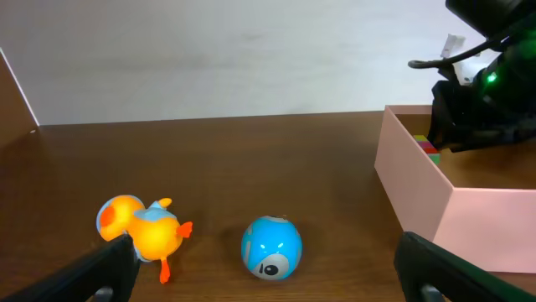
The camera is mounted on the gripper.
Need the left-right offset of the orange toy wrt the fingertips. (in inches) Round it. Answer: left by 5 in
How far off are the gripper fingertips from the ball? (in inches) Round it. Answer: 6 in
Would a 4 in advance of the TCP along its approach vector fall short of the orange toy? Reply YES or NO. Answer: YES
